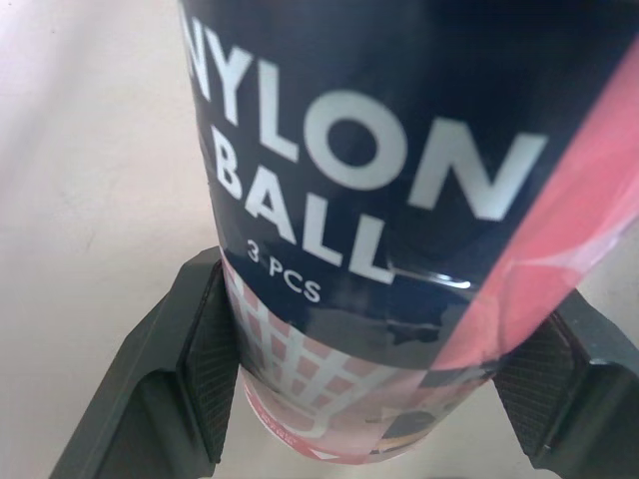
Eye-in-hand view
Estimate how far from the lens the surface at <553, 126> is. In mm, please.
Approximately 36 mm.
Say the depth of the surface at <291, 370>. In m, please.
I'd estimate 0.064 m.
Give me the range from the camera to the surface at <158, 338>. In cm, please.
Looks like 6.0 cm.
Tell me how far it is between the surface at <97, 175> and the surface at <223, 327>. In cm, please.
Approximately 8.8 cm.
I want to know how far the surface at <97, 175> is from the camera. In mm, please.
About 127 mm from the camera.
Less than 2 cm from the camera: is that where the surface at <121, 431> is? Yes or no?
no
